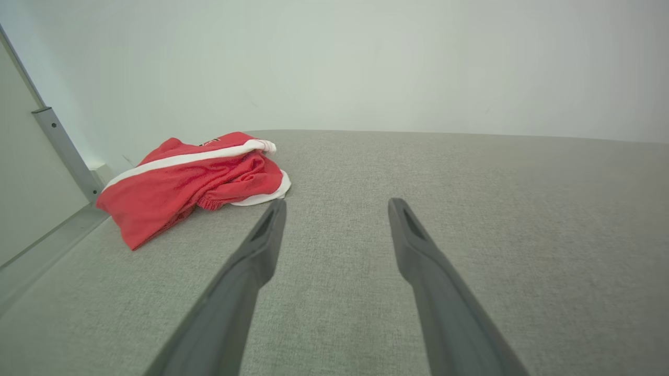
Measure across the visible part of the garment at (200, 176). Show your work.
Actual size: about 19.3 cm
Endpoints: (105, 211), (275, 150)
Size in the image = sqrt((275 - 105)^2 + (211 - 150)^2) = 181 px
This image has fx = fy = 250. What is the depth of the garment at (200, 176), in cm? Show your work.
Distance = focal length * actual size / size in the image = 250 * 19.3 / 181 = 26.7 cm
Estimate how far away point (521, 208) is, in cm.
25.4
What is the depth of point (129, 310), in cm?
19.3
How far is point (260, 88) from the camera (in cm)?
61.4
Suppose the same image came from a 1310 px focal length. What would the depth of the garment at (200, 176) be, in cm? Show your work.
Distance = focal length * actual size / size in the image = 1310 * 19.3 / 181 = 139.7 cm
